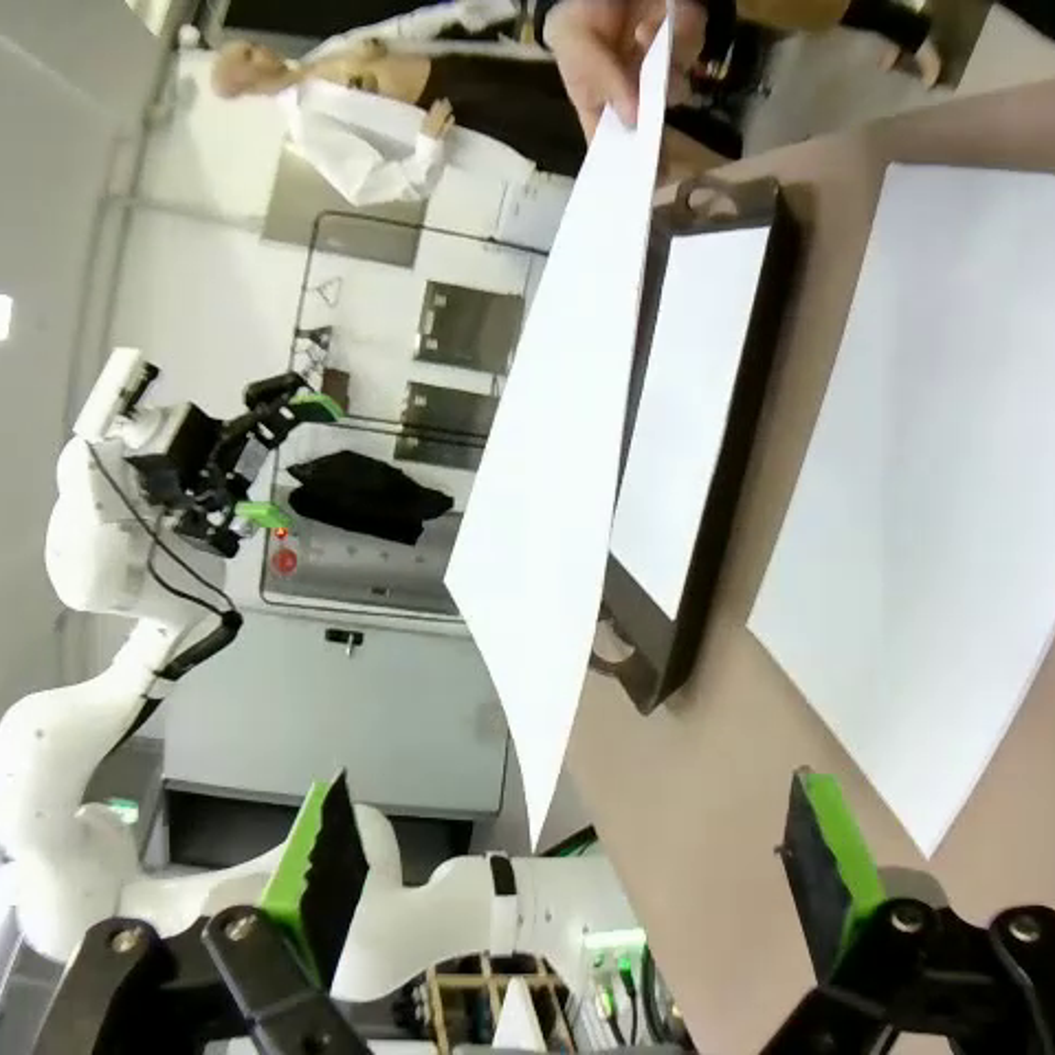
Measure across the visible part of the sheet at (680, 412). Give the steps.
Real size ≈ 29.8 cm
Edge pixels: (641, 587), (721, 233)
Size in the image = sqrt((721 - 641)^2 + (587 - 233)^2) = 363 px
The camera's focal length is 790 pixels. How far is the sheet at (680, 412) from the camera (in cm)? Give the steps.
Depth = focal length * real size / size in the image = 790 * 29.8 / 363 = 64.9 cm
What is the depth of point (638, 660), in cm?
63.6
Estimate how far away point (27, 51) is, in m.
2.028
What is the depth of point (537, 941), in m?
0.818
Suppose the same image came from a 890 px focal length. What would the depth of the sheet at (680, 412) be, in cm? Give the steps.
Depth = focal length * real size / size in the image = 890 * 29.8 / 363 = 73.1 cm
